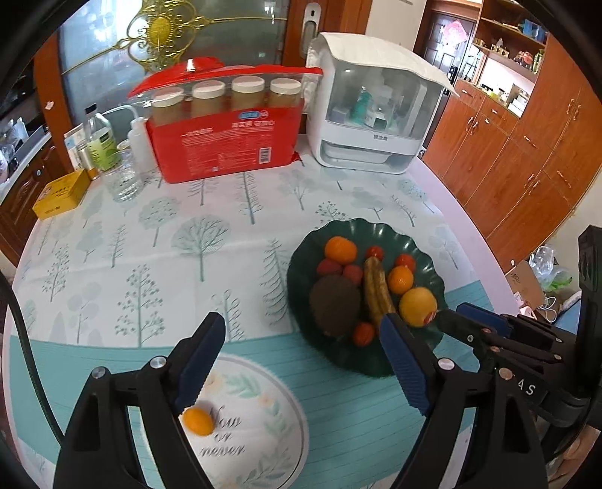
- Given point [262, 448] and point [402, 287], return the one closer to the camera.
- Point [262, 448].
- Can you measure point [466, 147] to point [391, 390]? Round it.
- 203 centimetres.
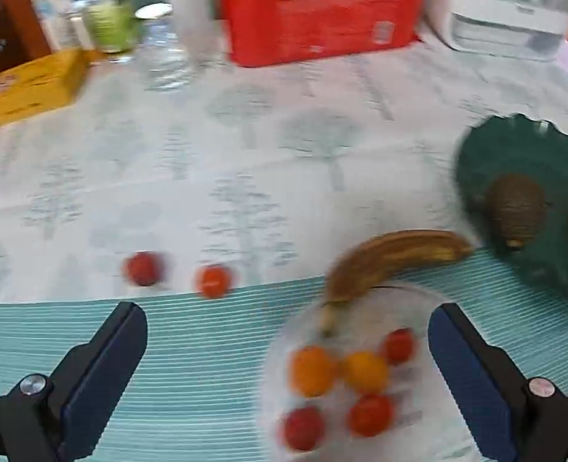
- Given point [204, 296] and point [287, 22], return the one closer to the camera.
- Point [204, 296].
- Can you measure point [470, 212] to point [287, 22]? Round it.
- 32 centimetres.
